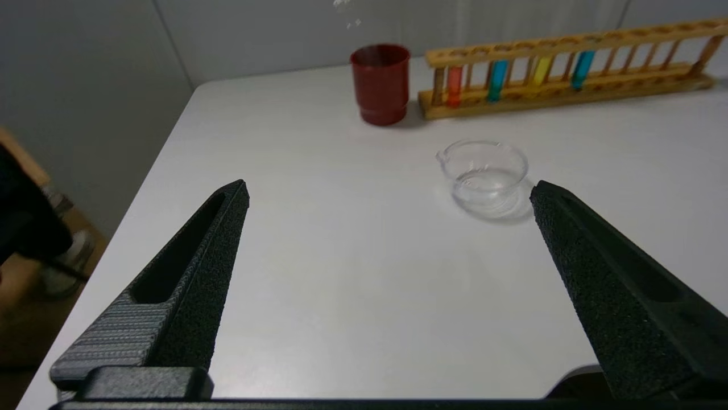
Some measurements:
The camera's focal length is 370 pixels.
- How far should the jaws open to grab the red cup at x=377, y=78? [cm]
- Around 7.2 centimeters across.
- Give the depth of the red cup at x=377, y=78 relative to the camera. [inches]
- I'd say 18.6 inches.
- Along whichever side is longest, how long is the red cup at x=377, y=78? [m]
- Around 0.114 meters, longest side.
